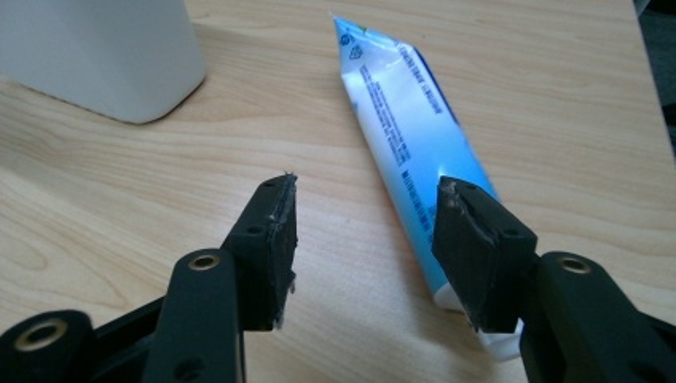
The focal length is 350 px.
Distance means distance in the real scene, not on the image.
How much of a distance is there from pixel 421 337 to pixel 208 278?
0.10 metres

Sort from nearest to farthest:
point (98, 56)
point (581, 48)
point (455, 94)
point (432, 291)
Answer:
point (432, 291) < point (98, 56) < point (455, 94) < point (581, 48)

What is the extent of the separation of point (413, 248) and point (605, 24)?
0.27 m

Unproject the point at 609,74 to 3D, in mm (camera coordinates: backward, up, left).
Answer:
(-236, 80, -187)

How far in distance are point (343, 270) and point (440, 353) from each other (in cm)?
5.1

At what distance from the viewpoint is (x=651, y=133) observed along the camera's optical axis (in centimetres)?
20.2

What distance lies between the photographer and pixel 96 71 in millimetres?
183

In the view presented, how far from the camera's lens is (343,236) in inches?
6.53

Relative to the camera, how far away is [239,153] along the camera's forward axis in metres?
0.20

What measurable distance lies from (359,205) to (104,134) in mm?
165

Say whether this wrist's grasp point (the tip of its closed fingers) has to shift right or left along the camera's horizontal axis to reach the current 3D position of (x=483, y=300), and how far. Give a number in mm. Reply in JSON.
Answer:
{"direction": "right", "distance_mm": 23}

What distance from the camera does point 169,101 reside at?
0.22m

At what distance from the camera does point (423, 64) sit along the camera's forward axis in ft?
0.60

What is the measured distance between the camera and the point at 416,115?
0.16 meters

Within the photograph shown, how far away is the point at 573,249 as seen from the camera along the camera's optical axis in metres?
0.16

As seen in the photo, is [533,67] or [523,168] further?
[533,67]

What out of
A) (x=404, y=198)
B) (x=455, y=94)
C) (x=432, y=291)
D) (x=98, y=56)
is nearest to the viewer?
(x=432, y=291)

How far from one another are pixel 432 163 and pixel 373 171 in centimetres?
4.7

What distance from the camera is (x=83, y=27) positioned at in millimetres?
164

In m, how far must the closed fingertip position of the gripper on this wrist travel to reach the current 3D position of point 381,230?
0.06

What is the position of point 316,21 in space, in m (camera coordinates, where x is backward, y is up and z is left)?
(-0.289, 0.142, 0.017)

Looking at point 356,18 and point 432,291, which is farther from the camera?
point 356,18

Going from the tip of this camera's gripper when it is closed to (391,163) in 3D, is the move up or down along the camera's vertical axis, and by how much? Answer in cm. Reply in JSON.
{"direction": "up", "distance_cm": 1.9}

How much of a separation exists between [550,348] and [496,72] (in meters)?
0.22

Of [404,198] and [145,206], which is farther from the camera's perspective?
[145,206]

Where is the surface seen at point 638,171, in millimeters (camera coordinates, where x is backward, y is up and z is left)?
(-185, 11, -162)

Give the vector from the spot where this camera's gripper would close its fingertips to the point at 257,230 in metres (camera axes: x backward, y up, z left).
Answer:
(0.037, -0.002, 0.026)
